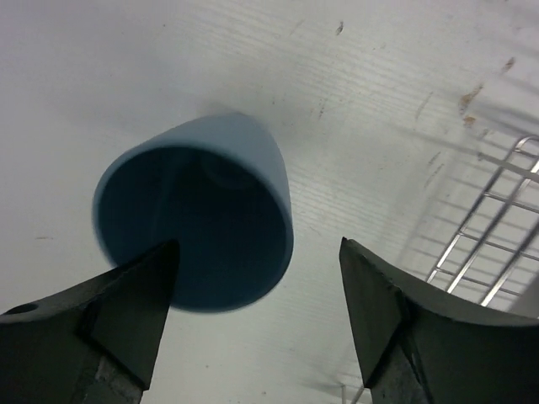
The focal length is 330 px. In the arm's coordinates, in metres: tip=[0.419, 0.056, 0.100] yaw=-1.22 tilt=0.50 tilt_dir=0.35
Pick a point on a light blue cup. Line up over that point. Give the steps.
Light blue cup: at (205, 185)
Spot straight below the gripper: (256, 258)
Offset right in the picture ≈ -0.034 m
Offset up in the picture ≈ 0.015 m
Picture right, in the arm's axes = (cos(yaw), sin(yaw)) = (cos(-1.22), sin(-1.22)) = (0.344, -0.939)
Picture up, in the arm's axes = (-sin(yaw), cos(yaw)) = (0.939, 0.344)
Move = offset right × picture right + offset up × picture up = -0.034 × (0.344, -0.939) + 0.015 × (0.939, 0.344) = (0.002, 0.037) m
New position = tip + move = (0.419, 0.056) + (0.002, 0.037) = (0.421, 0.093) m
Length of the move = √(0.002² + 0.037²) = 0.037 m
Lined up already (within 0.02 m)? 0.037 ≥ 0.02, so no
